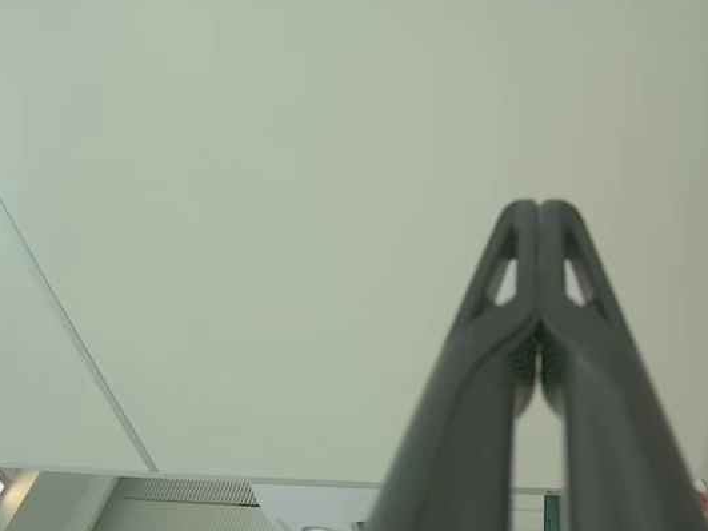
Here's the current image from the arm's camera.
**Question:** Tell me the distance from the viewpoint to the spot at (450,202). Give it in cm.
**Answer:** approx. 82.1 cm

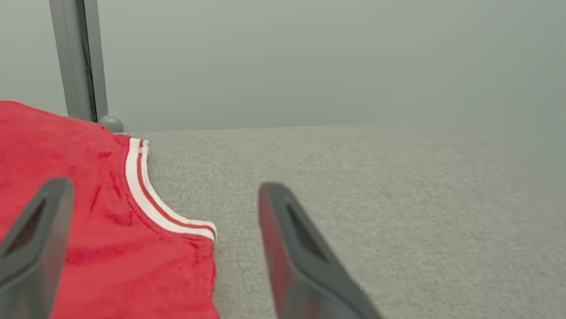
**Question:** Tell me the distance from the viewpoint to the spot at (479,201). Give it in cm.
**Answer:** approx. 37.9 cm

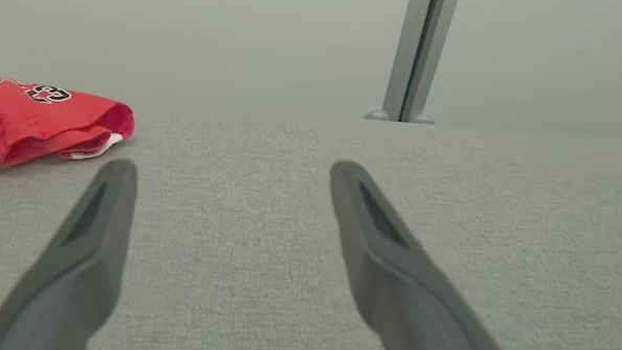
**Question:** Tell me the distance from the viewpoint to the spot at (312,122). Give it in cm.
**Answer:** approx. 46.1 cm

